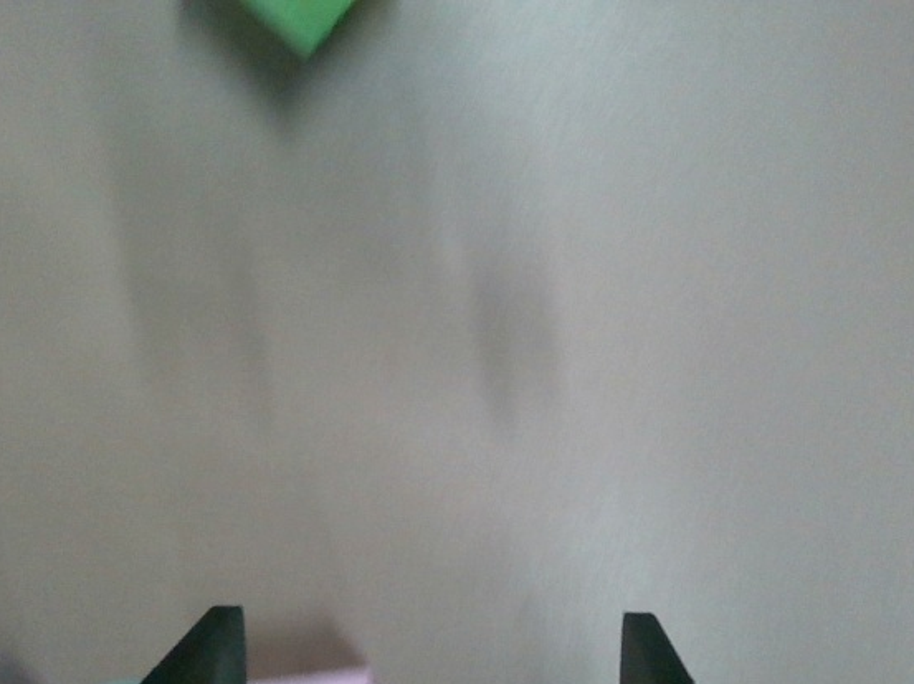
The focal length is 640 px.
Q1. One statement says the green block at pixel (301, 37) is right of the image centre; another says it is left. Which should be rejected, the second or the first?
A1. The first

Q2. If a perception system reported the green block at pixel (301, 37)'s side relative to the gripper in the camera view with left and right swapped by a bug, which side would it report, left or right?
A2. Right

